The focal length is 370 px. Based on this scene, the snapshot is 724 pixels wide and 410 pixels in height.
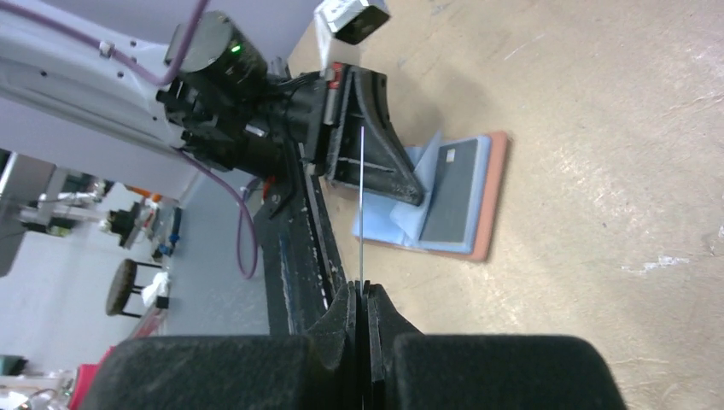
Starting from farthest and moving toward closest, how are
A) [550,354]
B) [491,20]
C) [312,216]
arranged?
[312,216] → [491,20] → [550,354]

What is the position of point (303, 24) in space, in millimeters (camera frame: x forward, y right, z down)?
(728, -128, -365)

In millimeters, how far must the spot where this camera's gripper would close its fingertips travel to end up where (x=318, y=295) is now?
286

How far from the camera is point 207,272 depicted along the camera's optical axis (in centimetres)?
69.9

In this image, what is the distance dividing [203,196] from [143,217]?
2.944 ft

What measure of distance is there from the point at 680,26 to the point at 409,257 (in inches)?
9.76

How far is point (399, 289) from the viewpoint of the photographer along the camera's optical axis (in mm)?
337

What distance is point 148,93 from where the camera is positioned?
0.351 metres

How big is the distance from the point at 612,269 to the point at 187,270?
78.9 cm

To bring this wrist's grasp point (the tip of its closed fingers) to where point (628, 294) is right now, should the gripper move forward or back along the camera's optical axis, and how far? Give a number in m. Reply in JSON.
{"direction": "forward", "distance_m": 0.061}

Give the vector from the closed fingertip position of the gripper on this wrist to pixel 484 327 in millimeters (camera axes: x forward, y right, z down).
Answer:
(119, 86, 49)

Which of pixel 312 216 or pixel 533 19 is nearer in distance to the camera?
pixel 533 19

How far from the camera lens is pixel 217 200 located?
787 millimetres

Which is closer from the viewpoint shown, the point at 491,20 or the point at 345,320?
the point at 345,320

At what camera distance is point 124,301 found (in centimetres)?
209.7

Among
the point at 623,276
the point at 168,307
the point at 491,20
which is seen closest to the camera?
the point at 623,276

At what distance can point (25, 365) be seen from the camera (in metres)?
2.087

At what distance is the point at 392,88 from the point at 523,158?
21.0 cm

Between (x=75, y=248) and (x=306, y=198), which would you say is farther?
(x=75, y=248)

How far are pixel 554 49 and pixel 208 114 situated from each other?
0.313m

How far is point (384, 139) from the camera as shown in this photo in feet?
1.035

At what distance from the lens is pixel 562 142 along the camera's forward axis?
26.2cm

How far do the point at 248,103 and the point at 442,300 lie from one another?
0.789 ft

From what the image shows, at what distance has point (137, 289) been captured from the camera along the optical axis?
2.192 metres

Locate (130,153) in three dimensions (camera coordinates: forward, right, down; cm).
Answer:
(97.7, -63.5, -14.9)

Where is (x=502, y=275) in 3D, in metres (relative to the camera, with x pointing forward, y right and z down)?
(0.267, 0.097, 0.048)

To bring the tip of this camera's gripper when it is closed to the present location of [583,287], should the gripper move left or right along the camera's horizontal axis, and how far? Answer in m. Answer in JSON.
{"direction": "right", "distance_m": 0.134}
